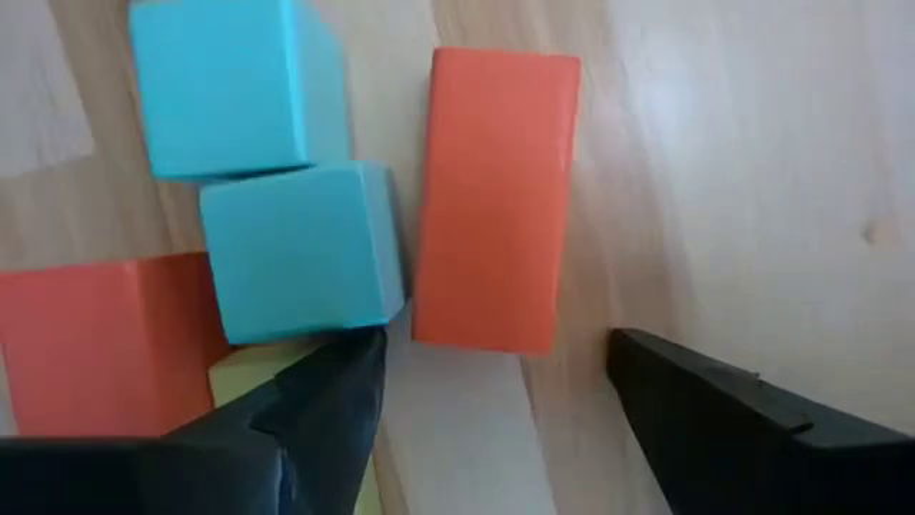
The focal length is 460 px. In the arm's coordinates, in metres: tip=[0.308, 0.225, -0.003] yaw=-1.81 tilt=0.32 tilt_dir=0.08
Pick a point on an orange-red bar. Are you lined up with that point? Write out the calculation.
Orange-red bar: at (495, 200)
Going straight down, the gripper lands at: (508, 338)
Offset right in the picture ≈ -0.003 m
Offset up in the picture ≈ 0.031 m
Picture right, in the arm's axes = (cos(yaw), sin(yaw)) = (cos(-1.81), sin(-1.81)) = (-0.237, -0.972)
Picture up, in the arm's axes = (-sin(yaw), cos(yaw)) = (0.972, -0.237)
Move = offset right × picture right + offset up × picture up = -0.003 × (-0.237, -0.972) + 0.031 × (0.972, -0.237) = (0.031, -0.004) m
Target = tip + move = (0.308, 0.225) + (0.031, -0.004) = (0.339, 0.221) m
Length of the move = √(0.031² + (-0.004)²) = 0.031 m
Lined up (within 0.02 m)? 0.031 ≥ 0.02, so no
